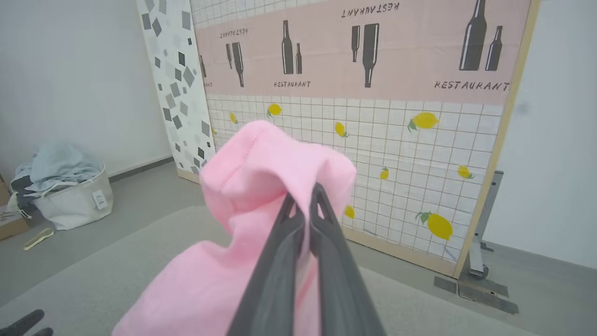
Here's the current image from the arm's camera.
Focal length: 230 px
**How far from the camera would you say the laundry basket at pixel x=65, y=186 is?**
1.22 meters.

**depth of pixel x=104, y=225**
I'd say 1.27 meters.

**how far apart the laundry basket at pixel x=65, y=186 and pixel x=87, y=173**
Best guess: 0.12 meters.

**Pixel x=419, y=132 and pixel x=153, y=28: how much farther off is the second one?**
Pixel x=153, y=28 is 0.59 meters farther back.

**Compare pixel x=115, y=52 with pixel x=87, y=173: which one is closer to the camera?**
I'd say pixel x=87, y=173.

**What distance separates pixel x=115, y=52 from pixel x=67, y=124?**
Estimated: 0.59 meters.

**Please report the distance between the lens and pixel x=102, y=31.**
Roughly 1.49 meters.

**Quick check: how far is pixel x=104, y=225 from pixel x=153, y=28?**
Looks like 1.17 meters.

